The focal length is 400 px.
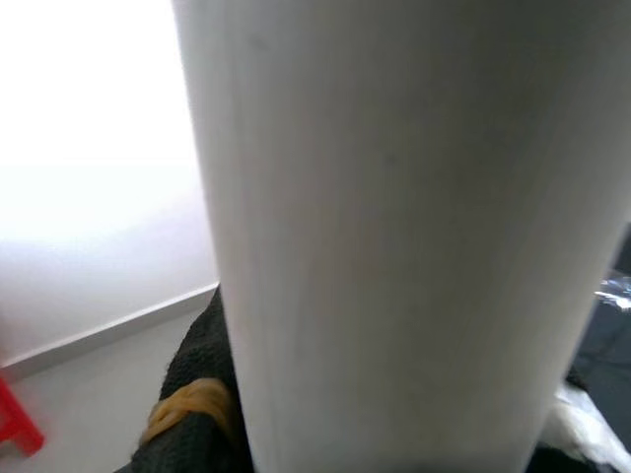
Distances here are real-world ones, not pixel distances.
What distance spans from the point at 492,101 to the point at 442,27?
0.038 feet

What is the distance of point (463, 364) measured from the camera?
6.1 centimetres

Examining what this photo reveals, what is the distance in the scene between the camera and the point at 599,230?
0.06m

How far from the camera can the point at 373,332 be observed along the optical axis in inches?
2.49

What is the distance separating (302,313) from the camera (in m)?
0.06

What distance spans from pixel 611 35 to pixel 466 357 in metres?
0.05

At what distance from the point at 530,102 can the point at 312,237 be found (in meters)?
0.04

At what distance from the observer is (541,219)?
5.6 cm

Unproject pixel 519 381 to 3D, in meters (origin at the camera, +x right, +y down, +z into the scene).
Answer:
(0.031, 0.023, 0.062)

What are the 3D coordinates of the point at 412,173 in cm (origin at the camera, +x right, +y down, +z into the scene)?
(1.3, -0.8, 5.6)

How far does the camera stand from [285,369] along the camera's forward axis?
2.71 inches

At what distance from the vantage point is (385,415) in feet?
0.23

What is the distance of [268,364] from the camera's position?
0.228ft

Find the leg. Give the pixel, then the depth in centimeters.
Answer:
(395, 227), 5.8 centimeters
